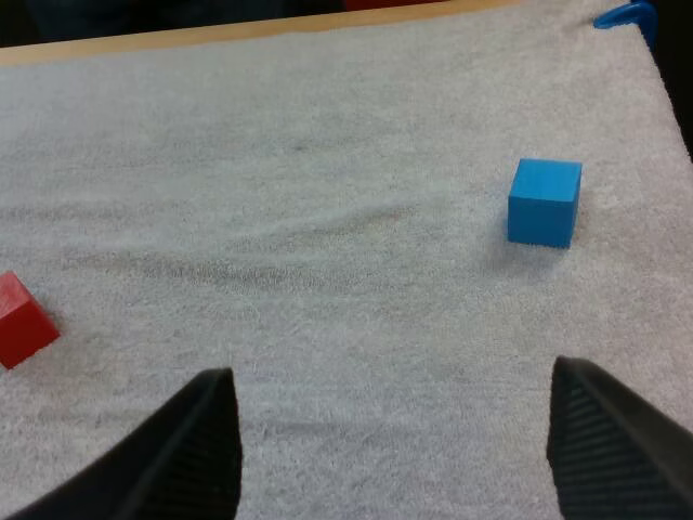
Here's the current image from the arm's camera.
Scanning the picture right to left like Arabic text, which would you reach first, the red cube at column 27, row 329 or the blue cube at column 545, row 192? the blue cube
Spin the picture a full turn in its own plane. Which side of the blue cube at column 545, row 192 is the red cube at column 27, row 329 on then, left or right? left
